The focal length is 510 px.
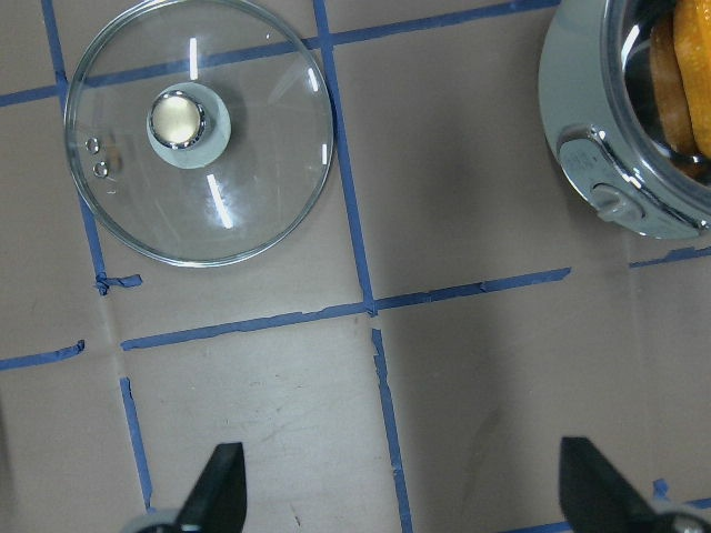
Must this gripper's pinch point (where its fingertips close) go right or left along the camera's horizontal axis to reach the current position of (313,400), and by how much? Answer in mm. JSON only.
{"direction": "left", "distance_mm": 55}

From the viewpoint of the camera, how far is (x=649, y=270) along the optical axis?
0.463 meters

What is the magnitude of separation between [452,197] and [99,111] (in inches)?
12.83

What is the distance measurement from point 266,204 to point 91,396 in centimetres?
24.7

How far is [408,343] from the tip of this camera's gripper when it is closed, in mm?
316

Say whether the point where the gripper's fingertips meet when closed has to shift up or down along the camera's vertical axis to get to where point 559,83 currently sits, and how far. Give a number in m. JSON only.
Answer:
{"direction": "up", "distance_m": 0.193}

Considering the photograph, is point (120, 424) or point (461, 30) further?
point (120, 424)

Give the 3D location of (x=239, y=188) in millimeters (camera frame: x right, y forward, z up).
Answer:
(-109, 465, 70)

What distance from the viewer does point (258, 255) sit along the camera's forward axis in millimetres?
470

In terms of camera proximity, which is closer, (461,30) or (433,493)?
(461,30)

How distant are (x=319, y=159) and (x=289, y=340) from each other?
0.168m

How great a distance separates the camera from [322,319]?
0.474 metres

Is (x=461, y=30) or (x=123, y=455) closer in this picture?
(x=461, y=30)

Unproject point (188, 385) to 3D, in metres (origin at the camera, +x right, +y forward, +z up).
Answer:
(-0.161, 0.482, -0.113)

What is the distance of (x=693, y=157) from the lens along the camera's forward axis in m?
0.400

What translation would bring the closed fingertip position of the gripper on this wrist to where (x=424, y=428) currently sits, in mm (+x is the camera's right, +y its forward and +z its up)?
(49, 321, -94)

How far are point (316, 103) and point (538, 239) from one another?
23.3cm

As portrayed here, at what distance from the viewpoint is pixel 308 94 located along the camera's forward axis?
45.5cm

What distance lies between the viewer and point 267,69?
45.4cm

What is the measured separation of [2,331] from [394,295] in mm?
369

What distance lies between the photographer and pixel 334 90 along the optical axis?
0.455 meters

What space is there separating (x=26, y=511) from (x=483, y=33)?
0.620m

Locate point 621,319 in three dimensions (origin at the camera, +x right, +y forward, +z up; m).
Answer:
(0.238, 0.468, -0.049)

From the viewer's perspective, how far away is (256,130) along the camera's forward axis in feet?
1.508

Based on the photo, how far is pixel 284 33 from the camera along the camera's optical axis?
1.475 feet
